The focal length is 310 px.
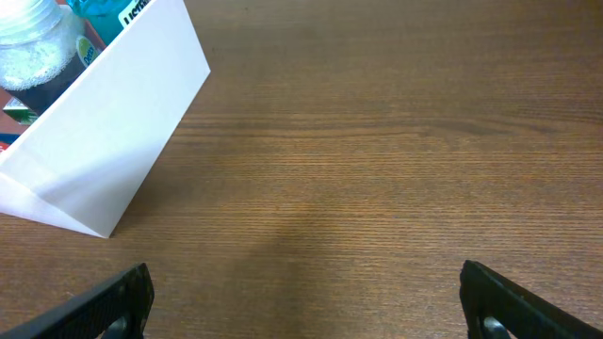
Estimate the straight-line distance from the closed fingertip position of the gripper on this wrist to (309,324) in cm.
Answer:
10.0

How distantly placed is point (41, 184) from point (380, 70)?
0.277 m

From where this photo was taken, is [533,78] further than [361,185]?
Yes

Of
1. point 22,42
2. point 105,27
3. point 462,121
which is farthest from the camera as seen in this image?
point 462,121

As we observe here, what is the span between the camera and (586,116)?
24.3cm

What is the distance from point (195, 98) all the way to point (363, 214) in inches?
7.74

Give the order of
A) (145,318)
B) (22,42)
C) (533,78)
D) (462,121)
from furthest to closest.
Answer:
1. (533,78)
2. (462,121)
3. (22,42)
4. (145,318)

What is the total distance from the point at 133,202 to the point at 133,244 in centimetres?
3.6

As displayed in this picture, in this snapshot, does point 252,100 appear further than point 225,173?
Yes

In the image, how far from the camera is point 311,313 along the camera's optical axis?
0.181 metres

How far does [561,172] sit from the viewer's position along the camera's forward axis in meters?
0.217

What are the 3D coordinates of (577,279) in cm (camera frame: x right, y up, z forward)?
(16.3, -6.5, 17.7)

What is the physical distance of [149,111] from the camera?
0.237m

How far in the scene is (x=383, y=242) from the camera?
0.201 meters

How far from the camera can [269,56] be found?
1.070ft

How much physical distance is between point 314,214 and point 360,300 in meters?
0.064

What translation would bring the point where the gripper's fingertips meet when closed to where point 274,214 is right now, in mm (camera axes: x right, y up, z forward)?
(-17, 2, 125)

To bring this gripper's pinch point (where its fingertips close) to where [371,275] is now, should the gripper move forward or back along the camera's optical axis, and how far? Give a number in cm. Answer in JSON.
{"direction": "forward", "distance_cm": 9.5}

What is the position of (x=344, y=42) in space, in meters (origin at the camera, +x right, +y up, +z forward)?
(0.049, 0.135, 0.328)

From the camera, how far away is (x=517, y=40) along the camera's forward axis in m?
0.304

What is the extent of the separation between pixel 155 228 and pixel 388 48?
0.276m

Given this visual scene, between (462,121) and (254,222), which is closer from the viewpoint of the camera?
(254,222)

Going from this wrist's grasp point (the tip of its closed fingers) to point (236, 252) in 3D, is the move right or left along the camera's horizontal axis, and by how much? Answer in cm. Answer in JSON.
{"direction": "left", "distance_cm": 4.2}

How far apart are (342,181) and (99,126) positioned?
16.9cm

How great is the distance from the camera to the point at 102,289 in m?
0.075

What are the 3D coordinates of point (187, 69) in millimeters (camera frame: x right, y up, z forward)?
(-101, 90, 278)

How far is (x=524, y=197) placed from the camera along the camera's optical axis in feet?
0.686
